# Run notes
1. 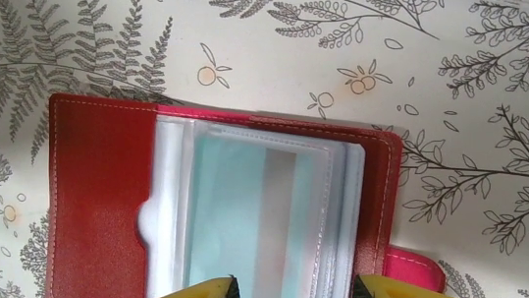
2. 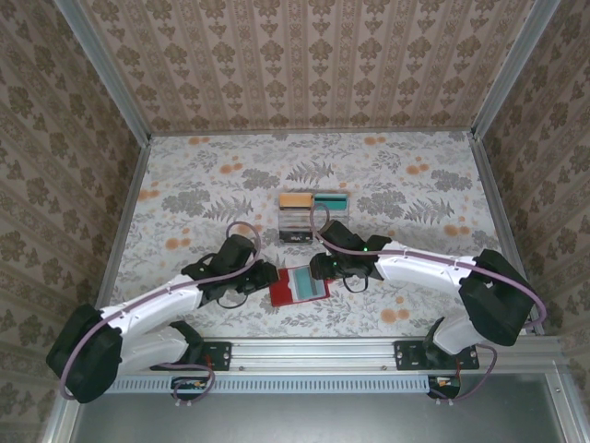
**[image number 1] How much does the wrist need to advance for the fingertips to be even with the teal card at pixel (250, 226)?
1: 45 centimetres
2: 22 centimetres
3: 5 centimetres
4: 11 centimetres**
3: 5 centimetres

